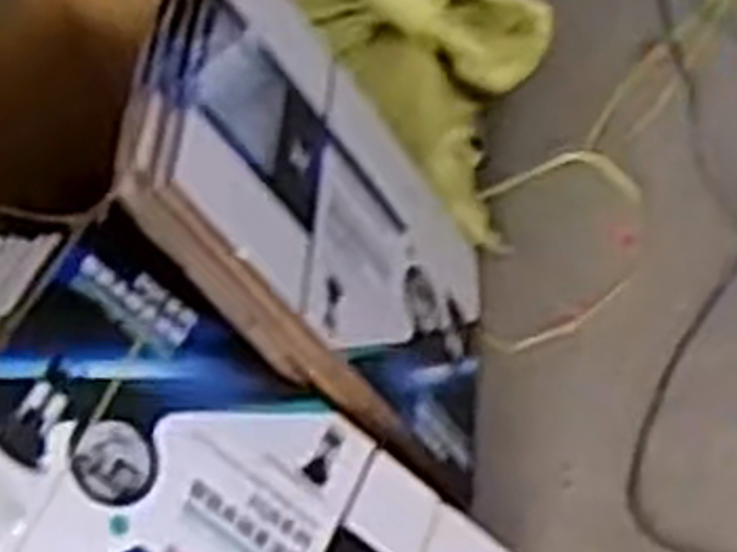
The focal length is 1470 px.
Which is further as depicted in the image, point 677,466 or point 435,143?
point 435,143

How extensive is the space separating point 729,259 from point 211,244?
75.3cm

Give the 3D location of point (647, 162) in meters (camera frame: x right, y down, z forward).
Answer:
(0.375, -0.152, 1.962)

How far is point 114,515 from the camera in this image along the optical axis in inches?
53.82

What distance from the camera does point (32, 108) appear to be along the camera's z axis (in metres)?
1.880

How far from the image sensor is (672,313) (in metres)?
1.813

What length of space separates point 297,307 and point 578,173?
62.8 cm

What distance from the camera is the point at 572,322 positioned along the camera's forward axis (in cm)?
181.9

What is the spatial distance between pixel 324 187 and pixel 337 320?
0.514 feet

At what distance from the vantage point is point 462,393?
180.6 centimetres

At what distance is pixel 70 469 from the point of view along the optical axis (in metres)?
1.361

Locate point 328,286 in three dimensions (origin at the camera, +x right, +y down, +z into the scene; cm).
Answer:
(-4.1, 1.1, 153.7)

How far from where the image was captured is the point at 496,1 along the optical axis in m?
1.955

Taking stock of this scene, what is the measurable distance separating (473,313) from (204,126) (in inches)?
22.42

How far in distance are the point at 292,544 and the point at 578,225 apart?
0.678 meters

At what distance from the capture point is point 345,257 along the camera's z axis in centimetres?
159.3

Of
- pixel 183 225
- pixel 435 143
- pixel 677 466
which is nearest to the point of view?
pixel 183 225

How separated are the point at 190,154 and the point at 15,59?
0.543 m

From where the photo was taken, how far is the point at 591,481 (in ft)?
5.489

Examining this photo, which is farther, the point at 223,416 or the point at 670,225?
the point at 670,225

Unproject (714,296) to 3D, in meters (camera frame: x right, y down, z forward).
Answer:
(0.434, 0.026, 1.830)

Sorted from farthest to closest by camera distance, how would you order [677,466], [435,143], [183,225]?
[435,143], [677,466], [183,225]
